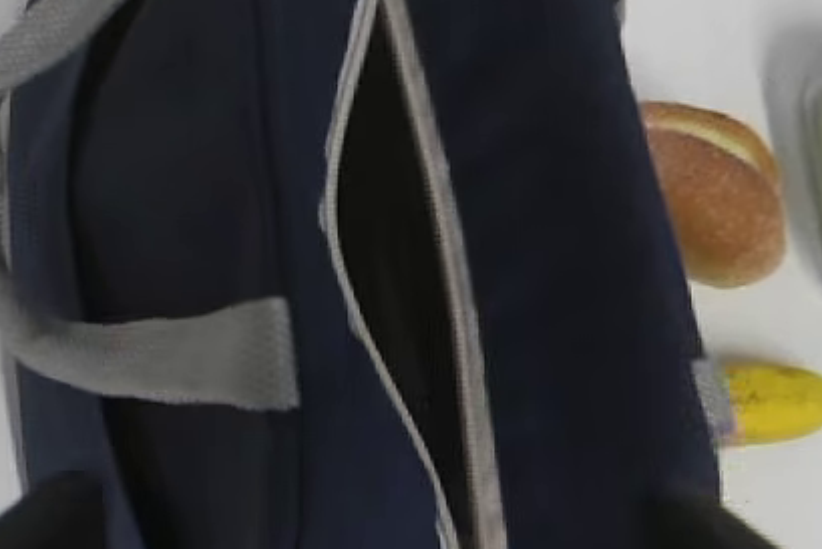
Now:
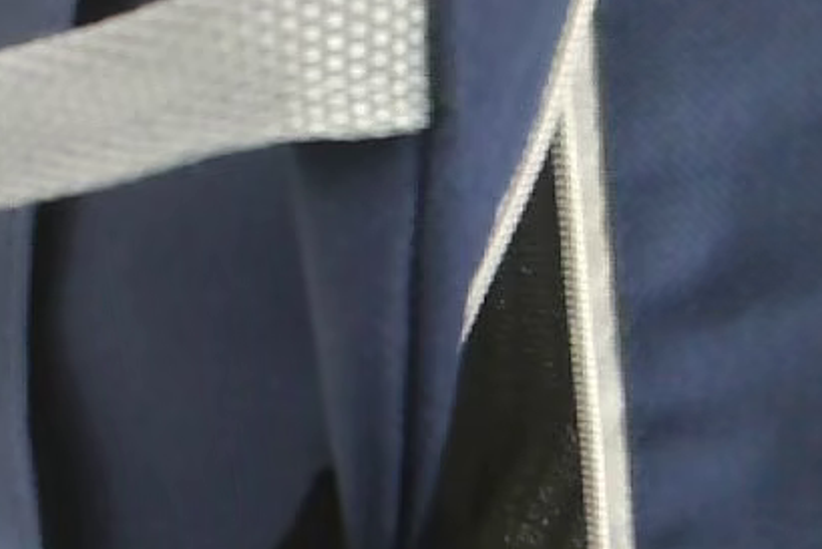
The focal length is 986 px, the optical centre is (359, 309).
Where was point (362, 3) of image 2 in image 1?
out of view
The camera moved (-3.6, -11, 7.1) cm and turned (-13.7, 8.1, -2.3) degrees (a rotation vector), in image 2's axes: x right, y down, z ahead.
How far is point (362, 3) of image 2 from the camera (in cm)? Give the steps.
Match in image 1: out of view, so can't triangulate
Depth ≈ 8.5 cm
